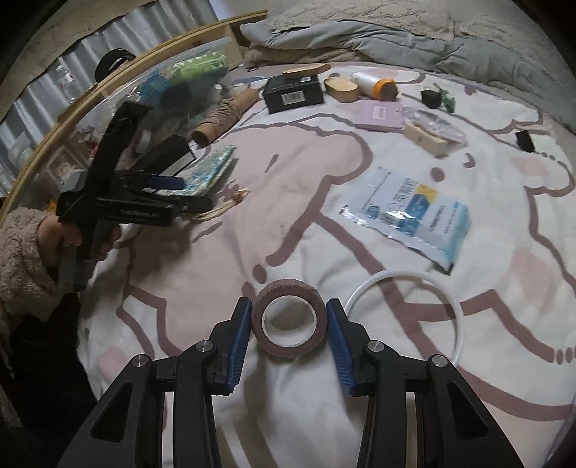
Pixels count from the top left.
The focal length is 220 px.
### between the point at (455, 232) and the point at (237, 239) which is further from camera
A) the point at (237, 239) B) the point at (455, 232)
A) the point at (237, 239)

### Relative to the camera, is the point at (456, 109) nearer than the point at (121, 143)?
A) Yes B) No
B) No

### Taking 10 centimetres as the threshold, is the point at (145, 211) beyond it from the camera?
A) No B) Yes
B) Yes

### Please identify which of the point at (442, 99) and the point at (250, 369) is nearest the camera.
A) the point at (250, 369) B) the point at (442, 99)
A) the point at (250, 369)

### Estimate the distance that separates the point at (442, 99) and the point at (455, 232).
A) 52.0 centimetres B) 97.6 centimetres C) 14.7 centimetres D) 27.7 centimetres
D) 27.7 centimetres

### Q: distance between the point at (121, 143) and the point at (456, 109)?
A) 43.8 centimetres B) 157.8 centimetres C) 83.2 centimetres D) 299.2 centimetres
A) 43.8 centimetres

